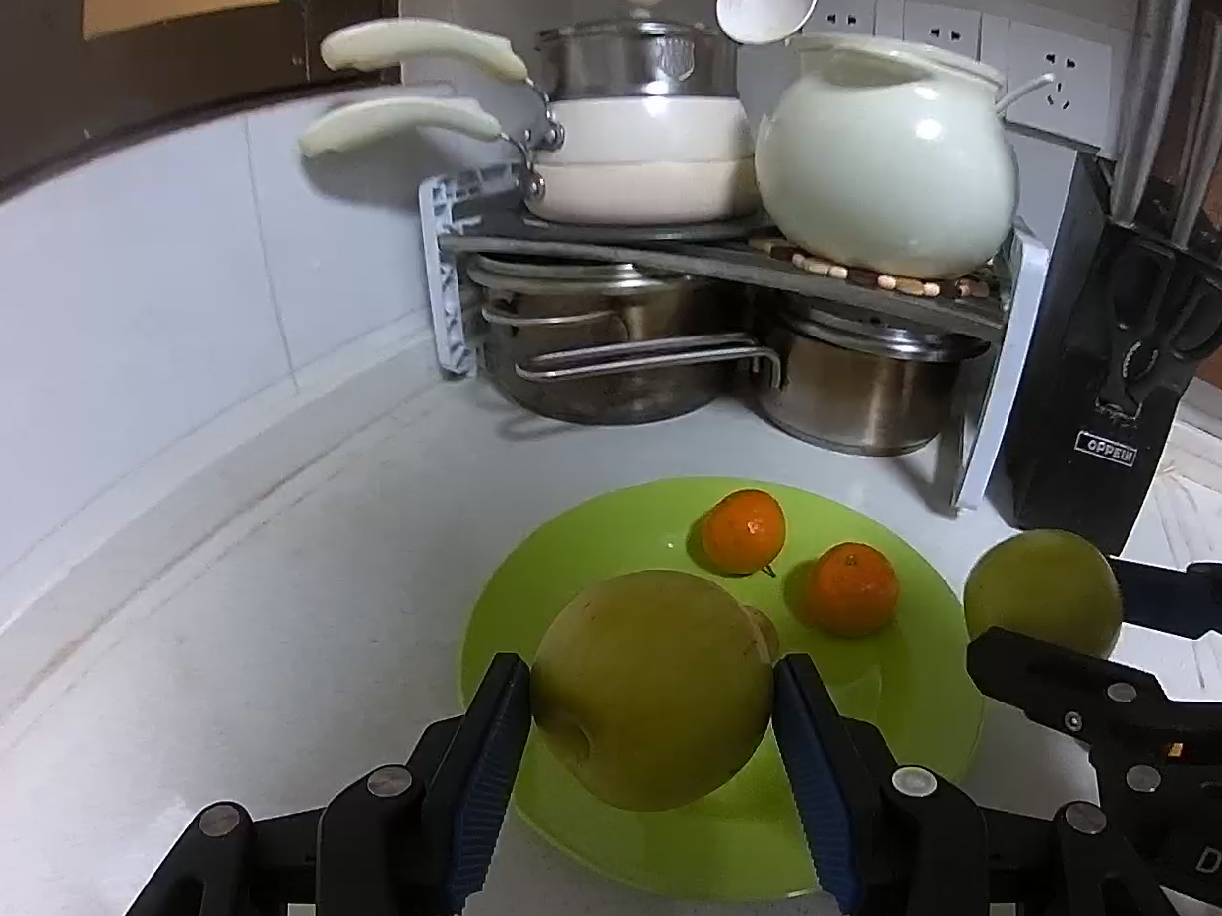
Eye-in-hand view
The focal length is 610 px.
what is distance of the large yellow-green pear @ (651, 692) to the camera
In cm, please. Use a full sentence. Seen from the camera, the large yellow-green pear @ (651, 692) lies at a depth of 9.9 cm.
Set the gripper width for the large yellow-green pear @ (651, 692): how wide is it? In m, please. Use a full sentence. The estimated width of the large yellow-green pear @ (651, 692) is 0.045 m.
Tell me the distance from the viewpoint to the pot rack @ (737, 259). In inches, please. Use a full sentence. The pot rack @ (737, 259) lies at roughly 12.3 in from the camera.
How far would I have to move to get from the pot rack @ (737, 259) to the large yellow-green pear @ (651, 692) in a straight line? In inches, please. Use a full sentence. The real-world distance between the pot rack @ (737, 259) and the large yellow-green pear @ (651, 692) is approximately 10.9 in.
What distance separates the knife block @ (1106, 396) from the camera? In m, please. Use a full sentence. The knife block @ (1106, 396) has a depth from the camera of 0.266 m.
